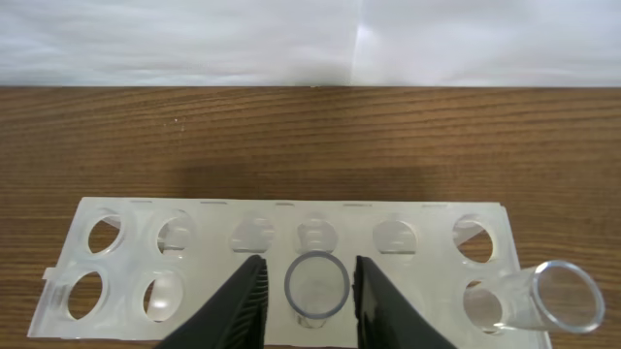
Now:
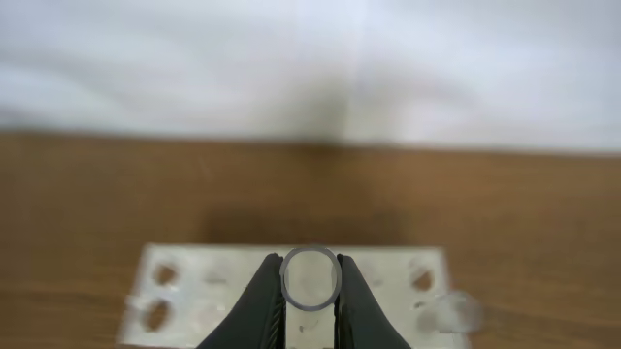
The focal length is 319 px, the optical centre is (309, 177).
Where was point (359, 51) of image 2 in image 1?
out of view
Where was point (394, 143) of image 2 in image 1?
[412, 84]
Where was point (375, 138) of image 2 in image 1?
[389, 77]
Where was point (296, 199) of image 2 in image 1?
[294, 153]
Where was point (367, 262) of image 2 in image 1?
[392, 220]
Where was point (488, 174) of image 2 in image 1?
[528, 119]
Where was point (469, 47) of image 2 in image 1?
out of view
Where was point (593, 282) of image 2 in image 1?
out of view
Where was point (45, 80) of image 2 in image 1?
out of view
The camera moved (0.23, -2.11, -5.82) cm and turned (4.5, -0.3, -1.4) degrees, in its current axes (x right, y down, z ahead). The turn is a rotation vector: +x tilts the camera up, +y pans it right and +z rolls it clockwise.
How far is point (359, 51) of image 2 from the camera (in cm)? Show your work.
Match in image 1: out of view, so can't triangulate
Estimated depth: about 24.2 cm
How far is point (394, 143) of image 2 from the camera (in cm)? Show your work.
Match in image 1: (412, 84)
Lens distortion: small
With the camera's turn undone = (412, 84) rotated by (-4.5, 0.3, 1.4) degrees = (414, 113)
Shift in y = 113 - 143 = -30 px
Pixels from centre = 113 - 177 = -64 px
Depth = (focal length * move down - pixels from centre * move ahead) / shift = (319 * (-2.11) - (-64) * (-5.82)) / (-30) = (-673.09 - 372.48) / (-30) = -1045.57 / (-30) = 34.9 cm
